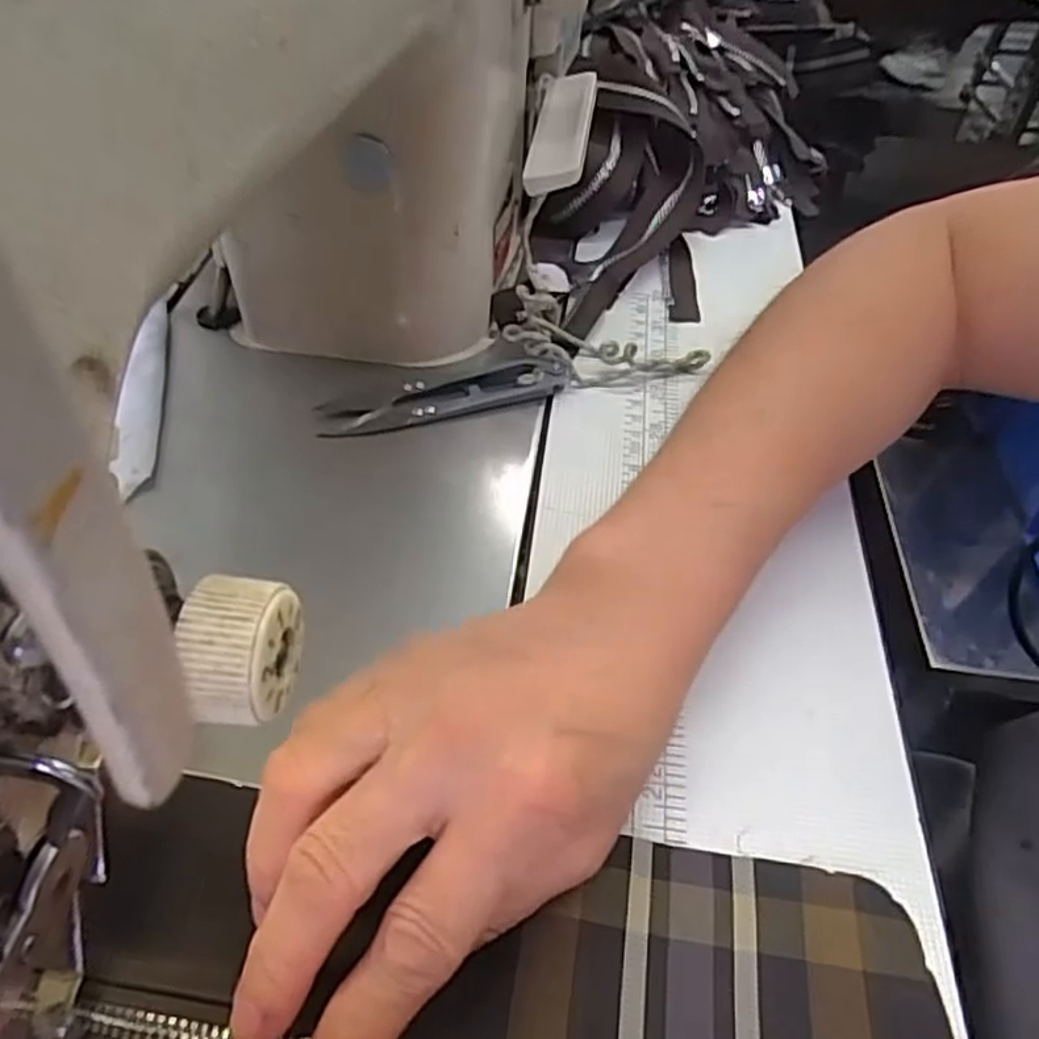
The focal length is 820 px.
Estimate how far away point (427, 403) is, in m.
0.331
